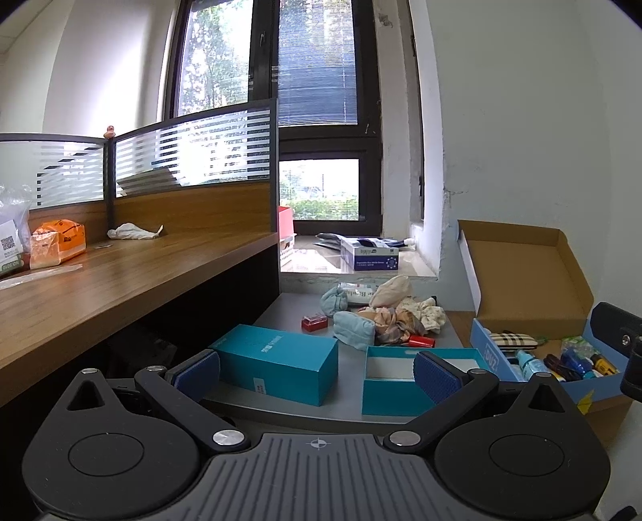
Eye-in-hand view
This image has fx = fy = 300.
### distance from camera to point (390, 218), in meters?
1.515

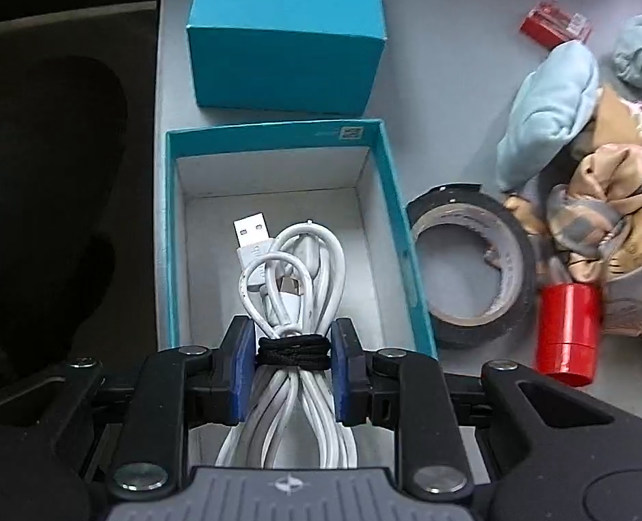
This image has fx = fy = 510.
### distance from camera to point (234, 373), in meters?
0.101

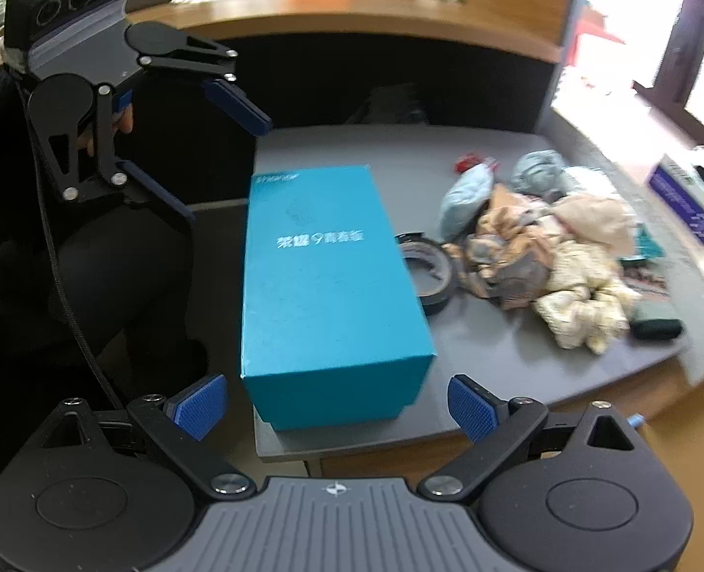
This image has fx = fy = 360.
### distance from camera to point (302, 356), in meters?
0.156

